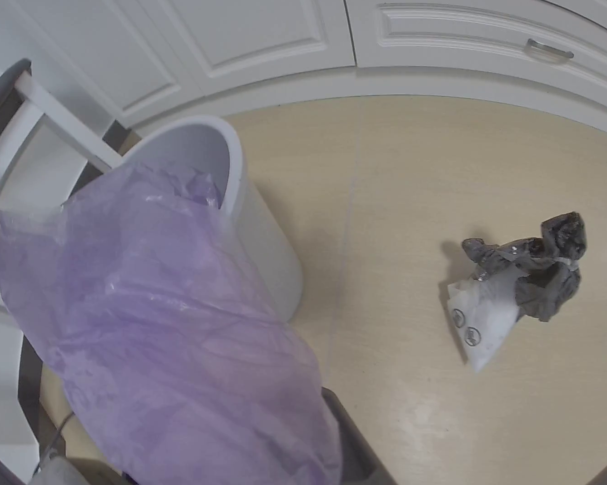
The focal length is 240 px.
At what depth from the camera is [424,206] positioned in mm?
360

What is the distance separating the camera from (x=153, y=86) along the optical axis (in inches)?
21.11

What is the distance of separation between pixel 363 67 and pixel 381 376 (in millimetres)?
586

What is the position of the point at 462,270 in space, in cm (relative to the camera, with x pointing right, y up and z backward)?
(23.1, -3.6, -30.2)

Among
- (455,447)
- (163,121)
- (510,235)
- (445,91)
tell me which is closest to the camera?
(455,447)

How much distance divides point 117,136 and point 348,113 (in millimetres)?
983

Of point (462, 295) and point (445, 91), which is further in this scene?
point (445, 91)

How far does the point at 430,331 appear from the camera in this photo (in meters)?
0.281

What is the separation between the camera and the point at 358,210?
0.390 meters

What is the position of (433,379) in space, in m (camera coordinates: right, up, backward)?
(0.171, -0.175, -0.252)

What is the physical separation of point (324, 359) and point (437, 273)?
8.04 inches

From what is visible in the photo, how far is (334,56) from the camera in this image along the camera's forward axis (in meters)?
0.433

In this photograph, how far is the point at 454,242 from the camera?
0.322m

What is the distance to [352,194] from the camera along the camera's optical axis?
0.408 metres

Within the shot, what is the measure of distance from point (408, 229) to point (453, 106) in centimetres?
34.3

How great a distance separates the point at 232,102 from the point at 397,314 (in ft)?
2.151

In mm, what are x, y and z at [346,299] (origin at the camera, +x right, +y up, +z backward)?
(63, -82, -334)

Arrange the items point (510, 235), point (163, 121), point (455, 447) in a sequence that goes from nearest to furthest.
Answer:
point (455, 447) < point (510, 235) < point (163, 121)

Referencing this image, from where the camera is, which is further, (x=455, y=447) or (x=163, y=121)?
(x=163, y=121)

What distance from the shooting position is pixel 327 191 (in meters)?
0.426

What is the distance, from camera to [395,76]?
445mm

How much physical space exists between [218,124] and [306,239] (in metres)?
0.241

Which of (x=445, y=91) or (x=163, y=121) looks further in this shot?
(x=163, y=121)
